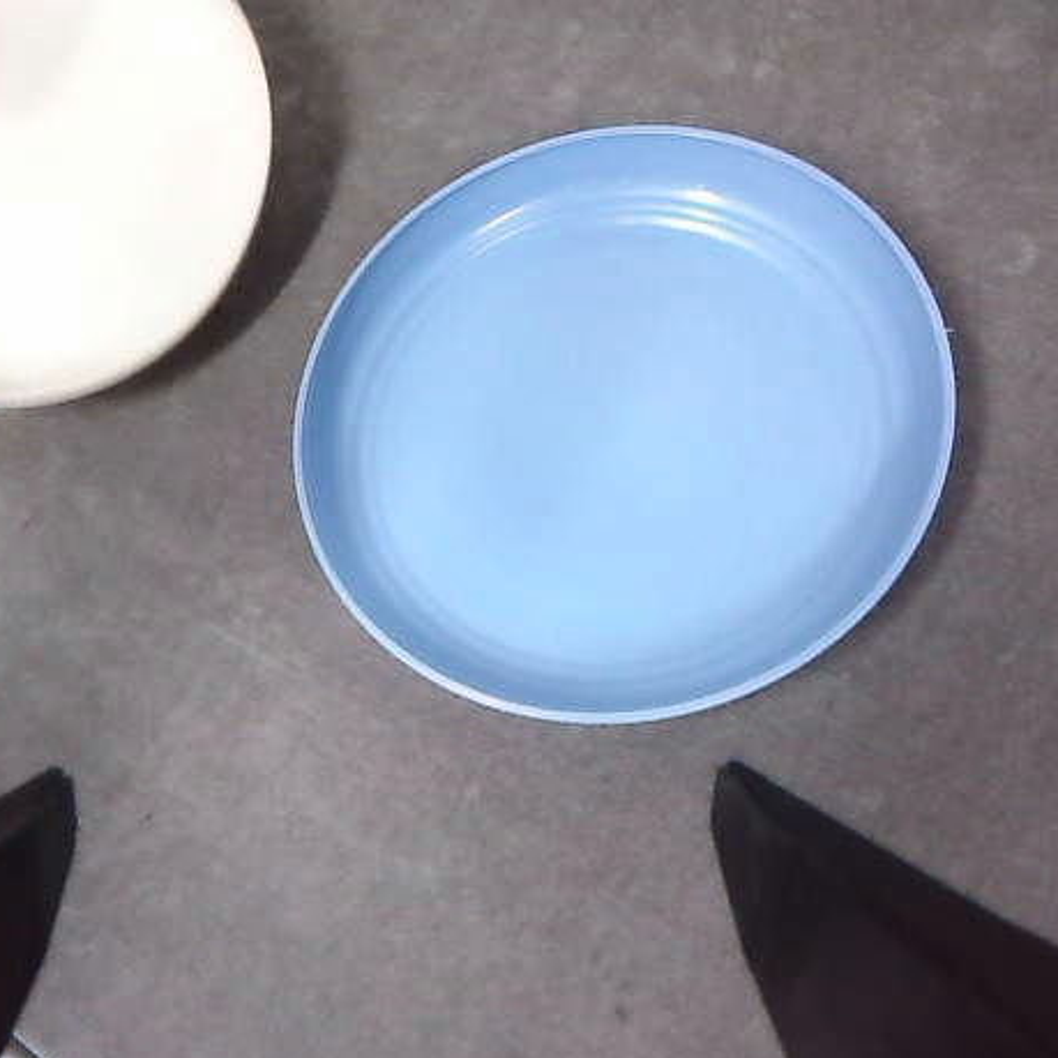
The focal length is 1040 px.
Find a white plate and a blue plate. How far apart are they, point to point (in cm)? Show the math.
White plate: pixel (19, 208), depth ≈ 42.4 cm
Blue plate: pixel (623, 425), depth ≈ 34.0 cm
Difference across the image ≈ 24.7 cm
Depth difference = 42.4 − 34.0 = 8.4 cm
Total distance = √(difference across the image² + depth difference²) = √(24.7² + 8.4²) = 26.1 cm
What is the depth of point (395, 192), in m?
0.401
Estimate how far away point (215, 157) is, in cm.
41.1
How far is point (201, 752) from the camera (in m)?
0.352
